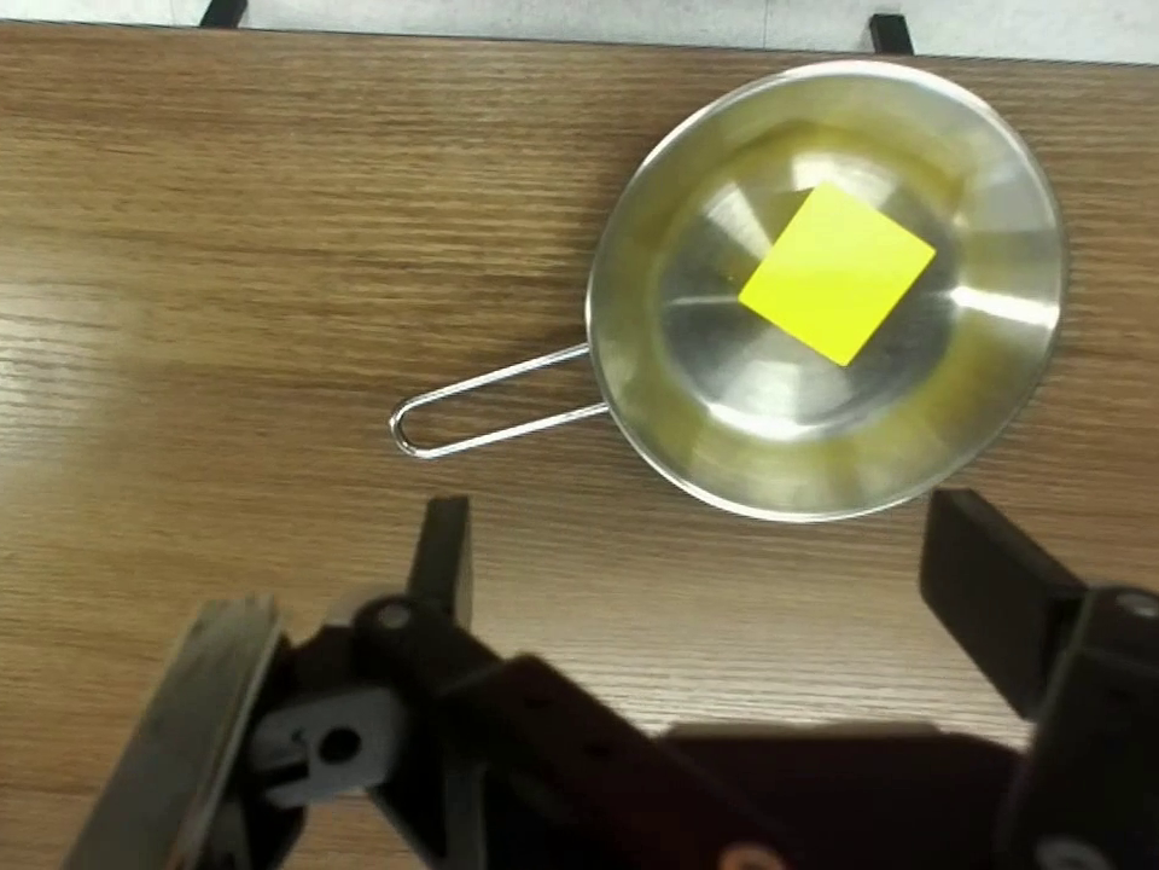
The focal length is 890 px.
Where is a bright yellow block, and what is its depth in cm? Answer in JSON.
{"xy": [837, 273], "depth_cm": 25.4}
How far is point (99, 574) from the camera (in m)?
0.335
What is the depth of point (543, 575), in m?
0.323
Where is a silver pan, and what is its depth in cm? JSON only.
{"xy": [799, 439], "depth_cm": 29.4}
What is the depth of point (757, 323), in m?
0.285
